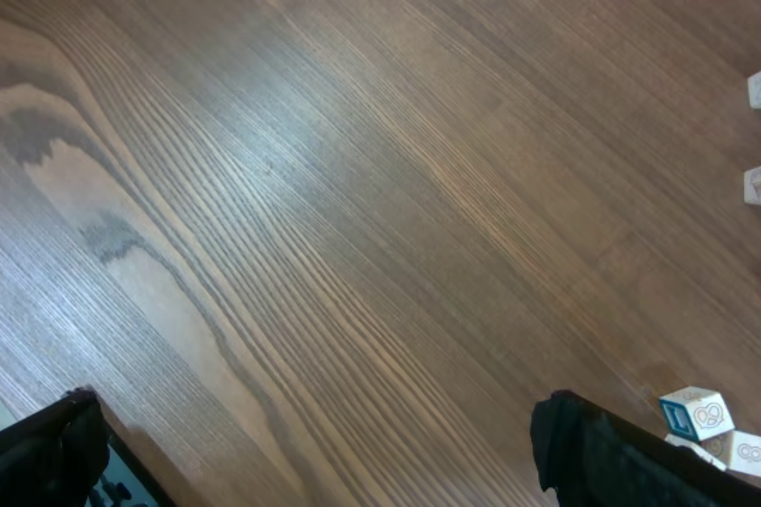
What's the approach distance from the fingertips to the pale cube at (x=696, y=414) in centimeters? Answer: About 19.5 cm
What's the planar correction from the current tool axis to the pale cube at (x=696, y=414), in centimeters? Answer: 29.2 cm right, 19.8 cm down
